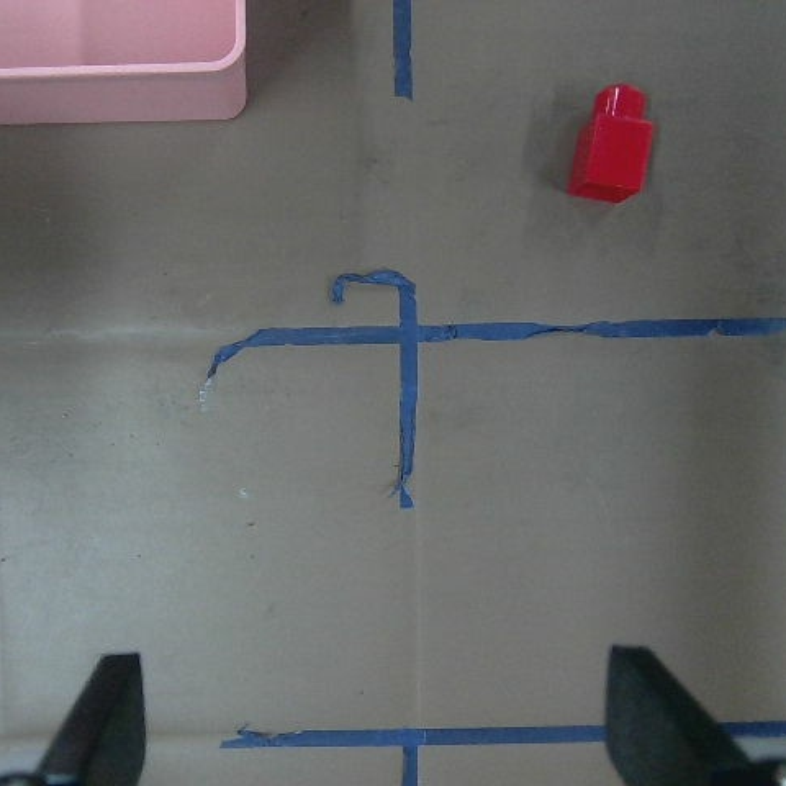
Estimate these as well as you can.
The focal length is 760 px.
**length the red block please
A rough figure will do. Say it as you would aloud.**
Six centimetres.

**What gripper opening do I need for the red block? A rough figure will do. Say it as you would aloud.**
Four centimetres.

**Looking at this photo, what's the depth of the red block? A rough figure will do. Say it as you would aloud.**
Forty-one centimetres.

